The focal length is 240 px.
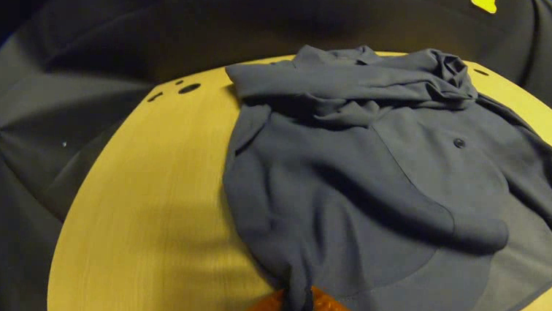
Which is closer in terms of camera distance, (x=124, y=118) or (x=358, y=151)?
(x=358, y=151)

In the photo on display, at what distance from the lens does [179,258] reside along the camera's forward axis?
0.157 m

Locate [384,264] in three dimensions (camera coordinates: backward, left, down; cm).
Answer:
(-12.5, -7.1, 7.9)

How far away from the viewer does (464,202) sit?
0.143 m

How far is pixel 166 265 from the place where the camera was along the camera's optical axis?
15.3 cm

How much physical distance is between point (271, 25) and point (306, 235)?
21.93 inches

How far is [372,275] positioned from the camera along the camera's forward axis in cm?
11.9

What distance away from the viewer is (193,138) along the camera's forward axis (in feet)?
1.013

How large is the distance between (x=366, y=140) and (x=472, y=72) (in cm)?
63.5

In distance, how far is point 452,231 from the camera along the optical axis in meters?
0.120

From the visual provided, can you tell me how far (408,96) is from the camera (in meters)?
0.254

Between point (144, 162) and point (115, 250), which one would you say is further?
point (144, 162)

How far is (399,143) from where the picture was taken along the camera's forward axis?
8.70 inches

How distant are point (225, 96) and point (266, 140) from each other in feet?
0.673

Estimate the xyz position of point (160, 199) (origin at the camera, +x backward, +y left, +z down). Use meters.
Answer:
(-0.219, 0.122, 0.047)

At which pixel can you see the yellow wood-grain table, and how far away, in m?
[147,233], 0.183 m

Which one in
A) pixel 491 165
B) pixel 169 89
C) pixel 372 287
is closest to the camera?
pixel 372 287

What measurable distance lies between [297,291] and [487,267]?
142 mm
